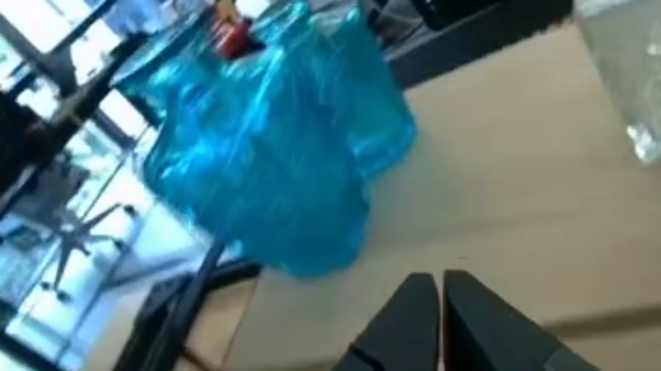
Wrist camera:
Looking at this photo, what's the depth of pixel 594,157?
[A] 24cm
[B] 105cm
[C] 50cm
Answer: A
Pixel 83,304 to pixel 161,13, how far?
[A] 1029cm
[B] 487cm
[C] 230cm
[D] 109cm
Answer: C
Which would the camera see as farther away: pixel 161,13 or pixel 482,28?
[A] pixel 161,13
[B] pixel 482,28
Answer: A
What's the spatial distance between pixel 482,28 and pixel 630,286?
[A] 265cm
[B] 56cm
[C] 121cm
Answer: A
10cm: is pixel 497,228 farther than that from the camera?
[A] Yes
[B] No
Answer: A
Along the camera's viewing axis, how much farther is pixel 47,164 than pixel 630,286?
[A] 407cm
[B] 205cm
[C] 808cm
[D] 1604cm
Answer: B
